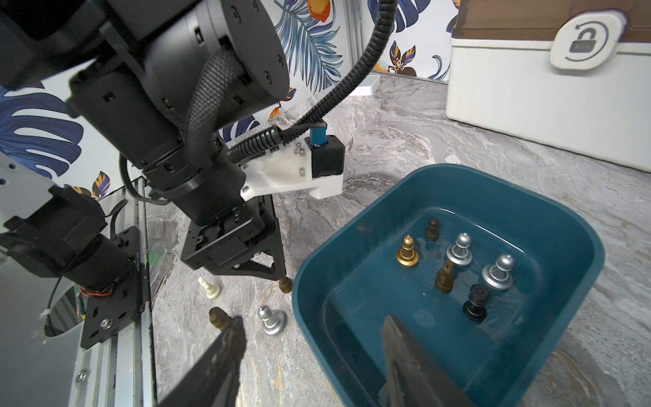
Along the tool's pointing axis, how far past the tip is the glossy teal storage box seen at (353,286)? Measure in centimetres. Answer: approximately 13.1 cm
Would a move to the left bring the gripper in line with the glossy teal storage box? Write 1 for yes and 0 for no. Answer: 0
